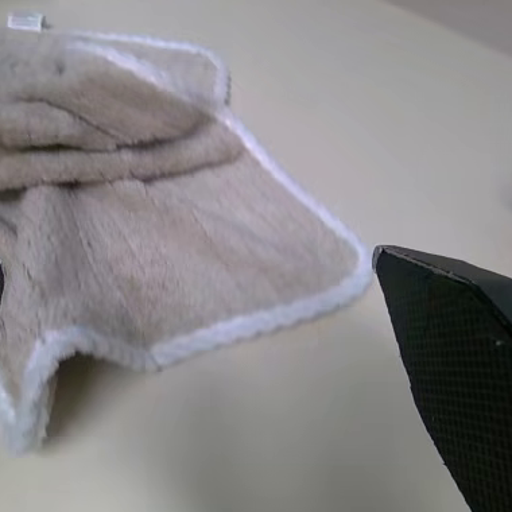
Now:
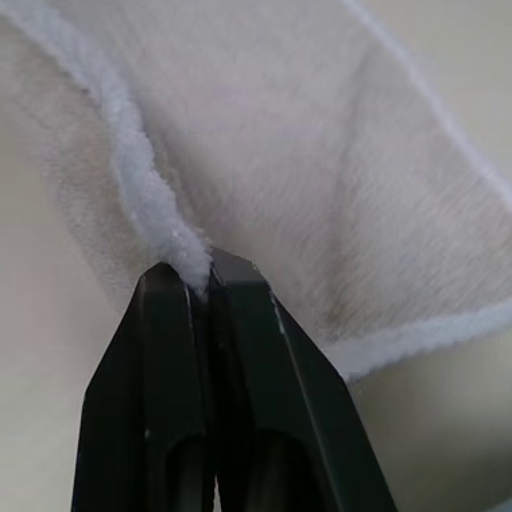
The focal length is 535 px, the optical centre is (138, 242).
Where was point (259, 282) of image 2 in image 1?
on the gripper
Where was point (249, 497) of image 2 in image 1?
on the gripper
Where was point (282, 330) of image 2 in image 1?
on the gripper
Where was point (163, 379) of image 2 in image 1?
on the gripper
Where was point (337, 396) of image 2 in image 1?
on the gripper
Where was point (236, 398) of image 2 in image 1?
on the gripper
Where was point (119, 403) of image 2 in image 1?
on the gripper
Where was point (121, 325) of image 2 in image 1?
on the gripper
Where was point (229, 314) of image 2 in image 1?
on the gripper
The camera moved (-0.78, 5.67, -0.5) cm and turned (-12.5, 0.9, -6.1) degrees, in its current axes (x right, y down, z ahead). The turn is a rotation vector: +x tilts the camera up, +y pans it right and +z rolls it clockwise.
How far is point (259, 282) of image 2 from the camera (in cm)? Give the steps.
Match in image 1: it moves with the camera, so can't triangulate
Depth ≈ 7.4 cm
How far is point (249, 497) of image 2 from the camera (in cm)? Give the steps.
Match in image 1: it moves with the camera, so can't triangulate
Depth ≈ 6.1 cm
